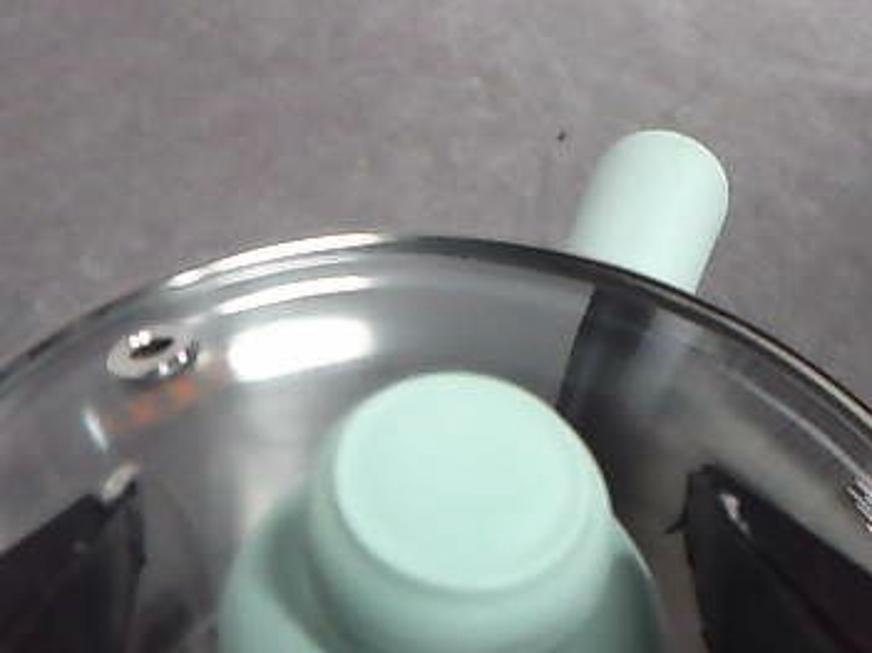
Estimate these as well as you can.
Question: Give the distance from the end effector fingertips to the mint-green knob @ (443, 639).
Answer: Around 0.019 m.

